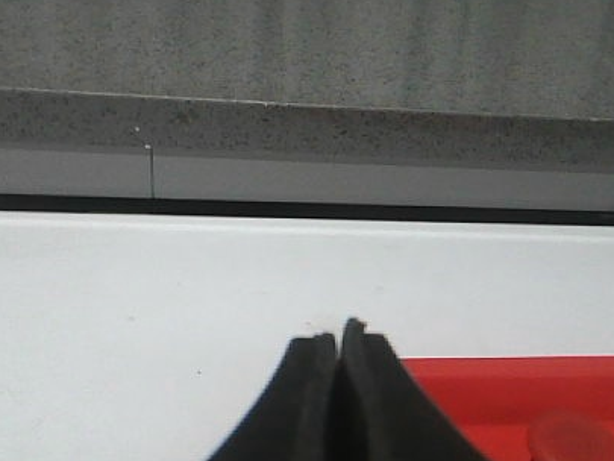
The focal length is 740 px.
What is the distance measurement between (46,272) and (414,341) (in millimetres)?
245

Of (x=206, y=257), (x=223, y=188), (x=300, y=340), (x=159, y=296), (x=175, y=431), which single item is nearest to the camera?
(x=300, y=340)

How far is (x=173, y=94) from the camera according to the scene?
51.4 centimetres

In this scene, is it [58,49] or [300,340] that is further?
[58,49]

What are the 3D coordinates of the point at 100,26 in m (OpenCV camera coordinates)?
(-0.167, -0.166, 0.611)

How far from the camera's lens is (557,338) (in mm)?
479

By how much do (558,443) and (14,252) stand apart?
373 millimetres

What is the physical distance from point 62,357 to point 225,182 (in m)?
0.18

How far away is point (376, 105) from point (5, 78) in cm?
25.4

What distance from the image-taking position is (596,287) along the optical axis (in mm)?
528

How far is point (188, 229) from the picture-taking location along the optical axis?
55.1 centimetres

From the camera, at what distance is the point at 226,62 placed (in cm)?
56.8

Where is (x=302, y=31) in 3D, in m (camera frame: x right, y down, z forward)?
(-0.004, -0.174, 0.645)

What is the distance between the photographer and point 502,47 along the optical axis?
2.131 feet

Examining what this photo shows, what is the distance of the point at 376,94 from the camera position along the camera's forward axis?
0.54 metres

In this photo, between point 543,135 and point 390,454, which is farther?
point 543,135

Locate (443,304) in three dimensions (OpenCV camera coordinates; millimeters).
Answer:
(92, 50, 500)

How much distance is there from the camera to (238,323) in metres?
0.47

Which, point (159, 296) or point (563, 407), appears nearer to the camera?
point (563, 407)

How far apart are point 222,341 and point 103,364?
6.9 cm

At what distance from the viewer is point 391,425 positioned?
89 millimetres

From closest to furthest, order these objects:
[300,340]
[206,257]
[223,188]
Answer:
[300,340] < [206,257] < [223,188]

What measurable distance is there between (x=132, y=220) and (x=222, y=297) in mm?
111
